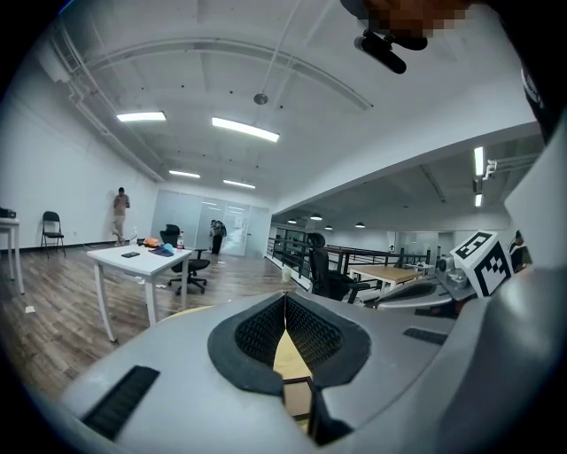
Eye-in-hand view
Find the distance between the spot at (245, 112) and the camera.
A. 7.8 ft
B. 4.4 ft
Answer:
A
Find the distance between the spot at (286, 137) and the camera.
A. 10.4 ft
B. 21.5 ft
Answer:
A
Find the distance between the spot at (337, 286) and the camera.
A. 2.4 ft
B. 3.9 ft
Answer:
B
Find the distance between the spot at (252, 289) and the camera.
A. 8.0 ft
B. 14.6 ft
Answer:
A
